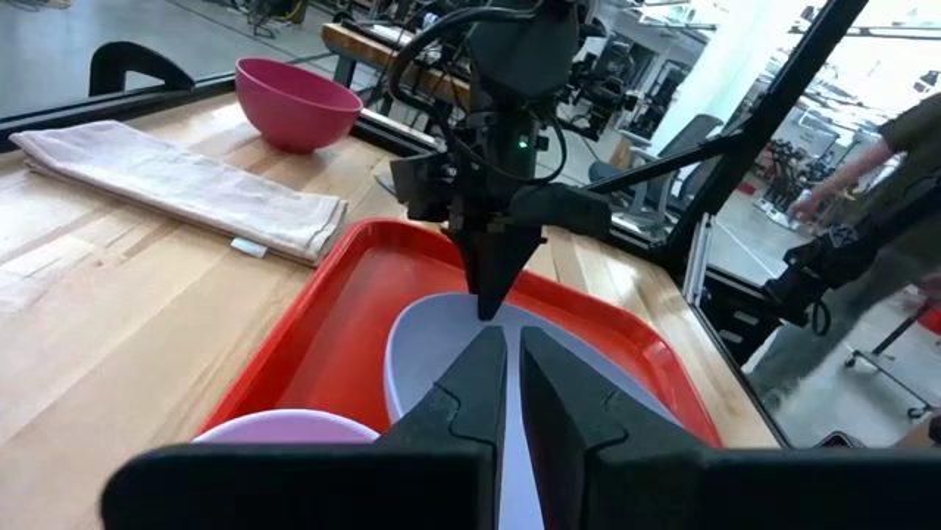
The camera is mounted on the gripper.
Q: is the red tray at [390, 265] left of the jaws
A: Yes
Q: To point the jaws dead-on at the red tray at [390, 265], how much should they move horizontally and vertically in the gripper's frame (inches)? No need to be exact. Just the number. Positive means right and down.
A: (-4, 4)
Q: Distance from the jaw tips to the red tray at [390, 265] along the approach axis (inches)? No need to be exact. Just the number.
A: 13
